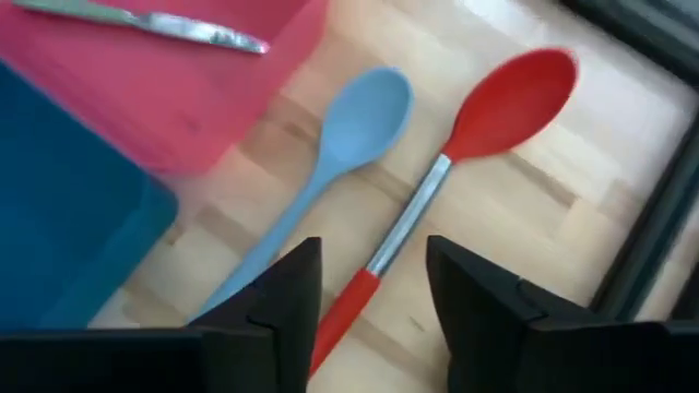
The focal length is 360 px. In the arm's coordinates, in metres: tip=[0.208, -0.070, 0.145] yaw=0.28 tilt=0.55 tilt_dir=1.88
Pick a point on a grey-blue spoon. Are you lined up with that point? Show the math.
Grey-blue spoon: at (329, 164)
Where the gripper would land: (365, 257)
Offset right in the picture ≈ -0.027 m
Offset up in the picture ≈ 0.067 m
Picture right, in the arm's axes = (cos(yaw), sin(yaw)) = (cos(0.28), sin(0.28)) = (0.961, 0.276)
Picture up, in the arm's axes = (-sin(yaw), cos(yaw)) = (-0.276, 0.961)
Move = offset right · picture right + offset up · picture up = -0.027 · (0.961, 0.276) + 0.067 · (-0.276, 0.961) = (-0.044, 0.057) m
Target = tip + move = (0.208, -0.070) + (-0.044, 0.057) = (0.164, -0.013) m
Distance to move = √((-0.044)² + 0.057²) = 0.072 m
Lined up (within 0.02 m)? 0.072 ≥ 0.02, so no
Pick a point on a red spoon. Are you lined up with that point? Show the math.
Red spoon: at (481, 143)
Where the gripper would land: (365, 257)
Offset right in the picture ≈ 0.090 m
Offset up in the picture ≈ 0.086 m
Picture right, in the arm's axes = (cos(yaw), sin(yaw)) = (cos(0.28), sin(0.28)) = (0.961, 0.276)
Picture up, in the arm's axes = (-sin(yaw), cos(yaw)) = (-0.276, 0.961)
Move = offset right · picture right + offset up · picture up = 0.090 · (0.961, 0.276) + 0.086 · (-0.276, 0.961) = (0.063, 0.107) m
Target = tip + move = (0.208, -0.070) + (0.063, 0.107) = (0.271, 0.037) m
Distance to move = √(0.063² + 0.107²) = 0.124 m
Lined up (within 0.02 m)? 0.124 ≥ 0.02, so no
